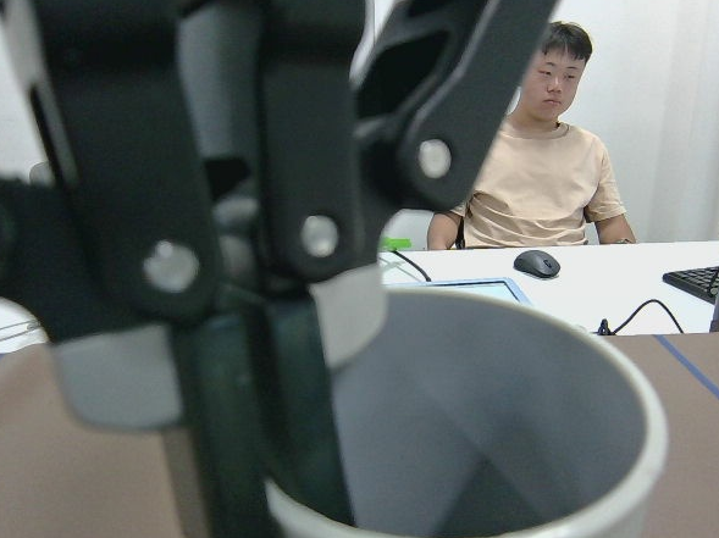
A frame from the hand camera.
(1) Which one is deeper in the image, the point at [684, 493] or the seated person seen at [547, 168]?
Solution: the seated person seen at [547, 168]
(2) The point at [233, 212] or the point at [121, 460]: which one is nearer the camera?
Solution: the point at [233, 212]
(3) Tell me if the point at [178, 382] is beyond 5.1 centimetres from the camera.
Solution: yep
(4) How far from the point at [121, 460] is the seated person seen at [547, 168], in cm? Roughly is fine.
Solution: ~151 centimetres
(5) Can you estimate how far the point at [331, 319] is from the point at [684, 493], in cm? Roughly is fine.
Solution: ~46 centimetres
